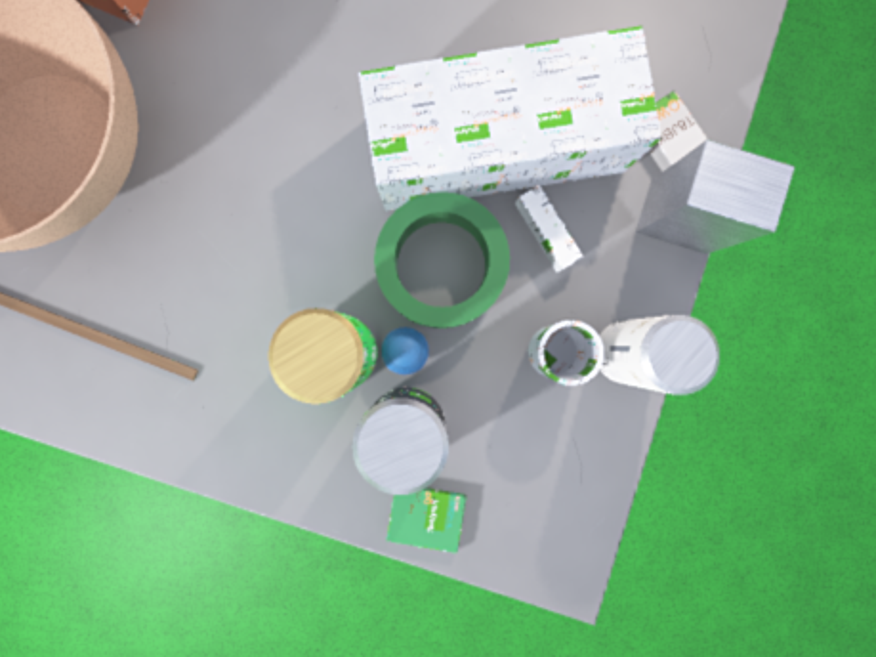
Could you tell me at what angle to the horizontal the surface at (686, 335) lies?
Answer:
0°
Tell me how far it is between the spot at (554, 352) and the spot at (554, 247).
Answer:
91 mm
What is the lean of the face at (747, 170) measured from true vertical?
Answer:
90°
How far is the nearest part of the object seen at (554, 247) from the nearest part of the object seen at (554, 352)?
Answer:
45 mm
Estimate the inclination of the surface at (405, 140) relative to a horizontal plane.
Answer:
0°
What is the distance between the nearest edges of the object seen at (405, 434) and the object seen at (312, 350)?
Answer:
19 mm
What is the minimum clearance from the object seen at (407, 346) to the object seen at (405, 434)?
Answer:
11 mm
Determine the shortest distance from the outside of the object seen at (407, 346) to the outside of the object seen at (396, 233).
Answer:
5 mm
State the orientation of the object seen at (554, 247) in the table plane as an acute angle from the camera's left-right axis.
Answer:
59°
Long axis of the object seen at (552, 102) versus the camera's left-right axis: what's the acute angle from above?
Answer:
9°
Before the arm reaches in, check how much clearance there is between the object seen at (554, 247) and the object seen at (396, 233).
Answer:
29 mm
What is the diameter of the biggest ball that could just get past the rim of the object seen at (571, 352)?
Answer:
42 mm
